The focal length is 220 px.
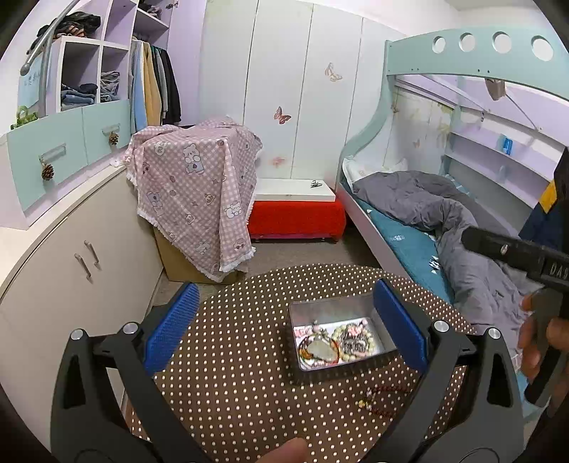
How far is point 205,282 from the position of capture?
118.5 cm

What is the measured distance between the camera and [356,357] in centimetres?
25.0

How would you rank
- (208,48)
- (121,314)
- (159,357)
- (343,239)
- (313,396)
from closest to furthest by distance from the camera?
(159,357), (313,396), (121,314), (208,48), (343,239)

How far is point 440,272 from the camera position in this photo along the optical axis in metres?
0.80

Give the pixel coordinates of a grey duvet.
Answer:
[445, 228]

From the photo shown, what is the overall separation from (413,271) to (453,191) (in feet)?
2.99

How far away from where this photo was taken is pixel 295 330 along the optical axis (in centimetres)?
28.8

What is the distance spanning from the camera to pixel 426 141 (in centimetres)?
162.7

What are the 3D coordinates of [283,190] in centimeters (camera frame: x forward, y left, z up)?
(152.2, 1.4, 20.8)

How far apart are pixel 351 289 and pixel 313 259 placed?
1140mm

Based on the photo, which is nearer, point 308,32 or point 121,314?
point 121,314

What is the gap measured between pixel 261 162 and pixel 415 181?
1.16m

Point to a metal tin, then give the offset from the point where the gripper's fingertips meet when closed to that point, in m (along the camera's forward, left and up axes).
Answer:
[331, 307], offset (0.148, -0.062, -0.084)

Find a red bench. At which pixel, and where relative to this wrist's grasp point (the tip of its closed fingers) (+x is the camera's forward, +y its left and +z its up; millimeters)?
[295, 217], offset (1363, -67, 52)

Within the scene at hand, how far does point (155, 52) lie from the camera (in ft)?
2.64

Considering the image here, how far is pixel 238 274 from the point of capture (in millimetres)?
1263

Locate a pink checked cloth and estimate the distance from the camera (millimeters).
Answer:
(199, 192), 906 millimeters

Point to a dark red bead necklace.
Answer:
(381, 401)

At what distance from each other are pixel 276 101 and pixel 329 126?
43.6 centimetres

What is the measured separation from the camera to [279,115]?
1.46 meters

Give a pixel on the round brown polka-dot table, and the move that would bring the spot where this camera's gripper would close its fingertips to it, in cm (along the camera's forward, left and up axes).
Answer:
[242,356], offset (12.0, 5.8, -14.8)

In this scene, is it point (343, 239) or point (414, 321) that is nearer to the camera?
point (414, 321)

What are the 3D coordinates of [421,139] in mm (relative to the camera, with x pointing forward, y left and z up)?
(1618, -1222, 726)
